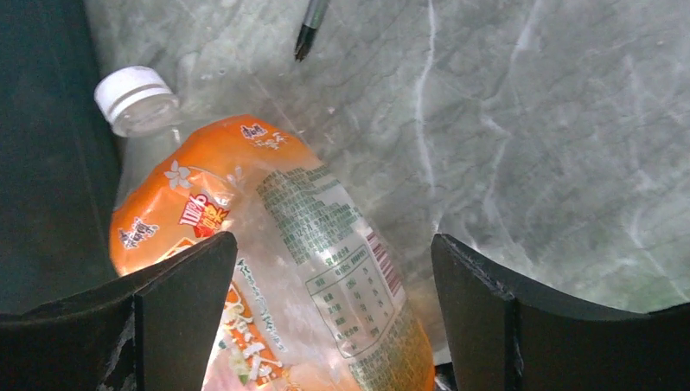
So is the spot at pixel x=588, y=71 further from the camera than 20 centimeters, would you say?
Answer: no
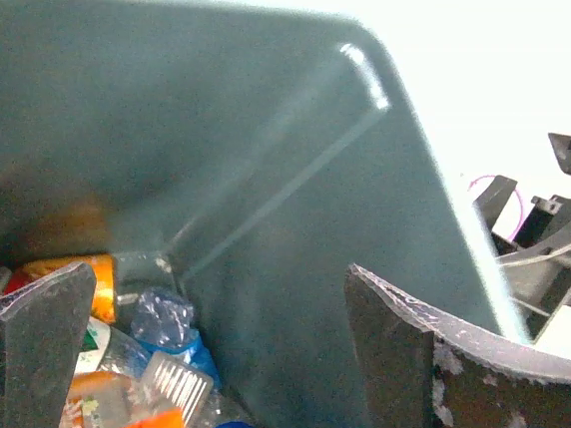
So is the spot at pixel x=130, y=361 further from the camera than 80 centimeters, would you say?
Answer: no
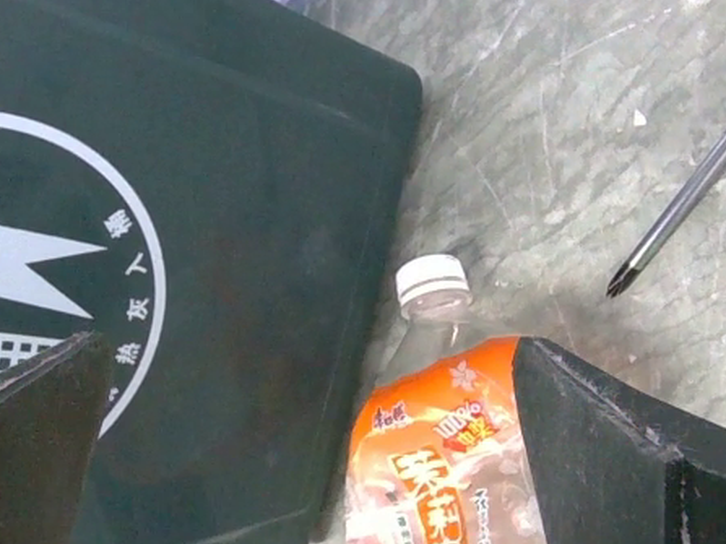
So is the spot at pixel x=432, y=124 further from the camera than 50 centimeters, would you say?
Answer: no
